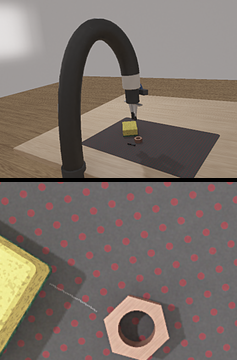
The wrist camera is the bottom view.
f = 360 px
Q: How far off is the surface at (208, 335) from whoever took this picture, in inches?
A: 8.2
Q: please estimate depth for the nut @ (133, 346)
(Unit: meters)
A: 0.197
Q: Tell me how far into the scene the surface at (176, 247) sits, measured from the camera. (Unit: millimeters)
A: 211
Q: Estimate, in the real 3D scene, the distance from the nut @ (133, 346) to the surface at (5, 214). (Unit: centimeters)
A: 10.6
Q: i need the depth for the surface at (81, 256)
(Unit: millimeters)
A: 215
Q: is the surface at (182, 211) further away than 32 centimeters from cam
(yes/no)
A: no
